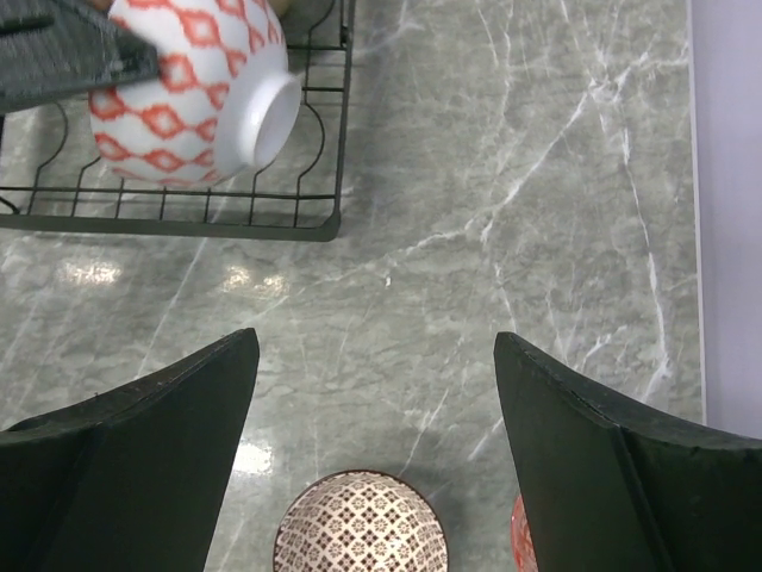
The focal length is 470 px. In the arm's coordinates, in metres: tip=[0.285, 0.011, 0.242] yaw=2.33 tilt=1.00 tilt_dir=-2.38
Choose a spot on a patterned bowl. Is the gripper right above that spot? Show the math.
Patterned bowl: at (358, 521)
Where the gripper would land: (390, 341)
Error right in the image: about -0.024 m
Error up in the image: about -0.136 m
Image right, in the arm's axes = (cos(yaw), sin(yaw)) = (cos(2.33), sin(2.33)) = (-0.688, 0.725)
Image up, in the arm's axes = (-sin(yaw), cos(yaw)) = (-0.725, -0.688)
Move = error right * image right + error up * image up = -0.024 * (-0.688, 0.725) + (-0.136) * (-0.725, -0.688) = (0.115, 0.076) m
New position = tip + move = (0.285, 0.011) + (0.115, 0.076) = (0.400, 0.087) m
Length of the move = sqrt(0.115^2 + 0.076^2) = 0.138 m
Lined up (within 0.02 m)? 0.138 >= 0.02, so no
